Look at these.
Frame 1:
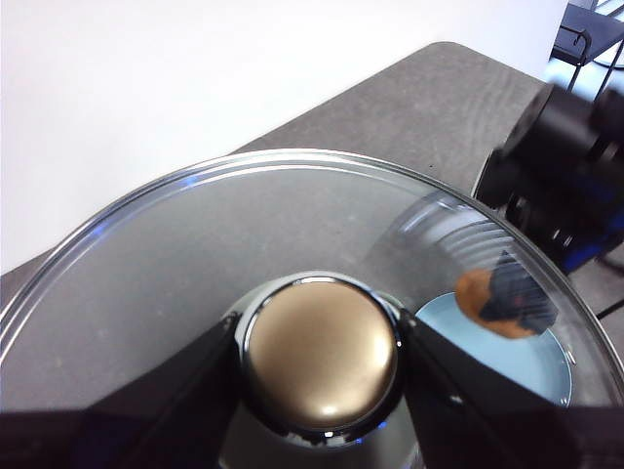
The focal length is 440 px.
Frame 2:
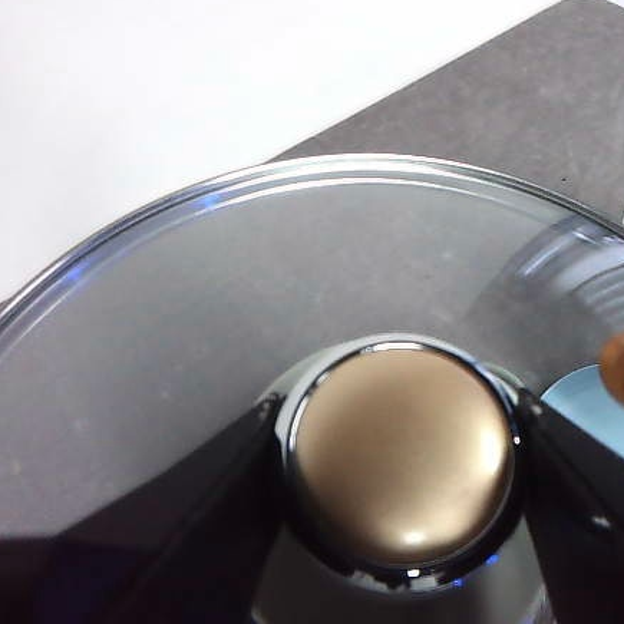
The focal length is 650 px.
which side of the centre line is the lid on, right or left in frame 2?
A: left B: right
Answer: B: right
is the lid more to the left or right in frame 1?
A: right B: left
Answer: A: right
